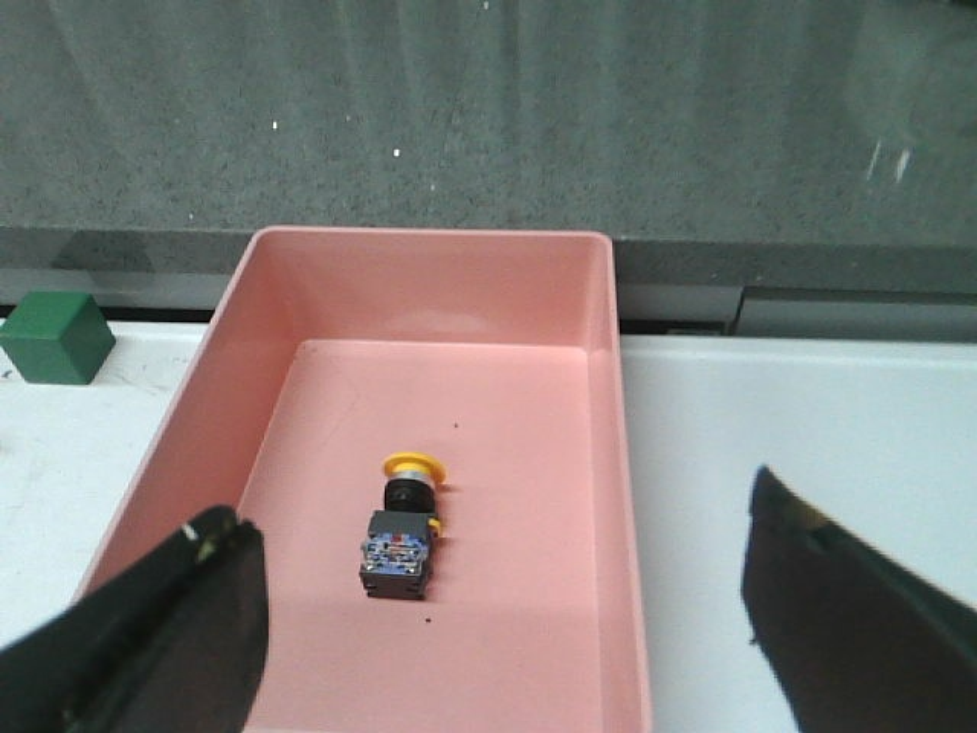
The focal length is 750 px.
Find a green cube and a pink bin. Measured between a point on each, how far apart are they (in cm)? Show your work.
Green cube: at (55, 336), depth ≈ 51.7 cm
Pink bin: at (357, 344), depth ≈ 56.6 cm
Offset across the image ≈ 19.7 cm
Depth offset = 56.6 - 51.7 = 4.9 cm
Distance = sqrt(offset across the image^2 + depth offset^2) = sqrt(19.7^2 + 4.9^2) = 20.3 cm
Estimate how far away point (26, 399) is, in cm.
54.2
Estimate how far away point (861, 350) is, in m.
0.550
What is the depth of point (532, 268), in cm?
50.8
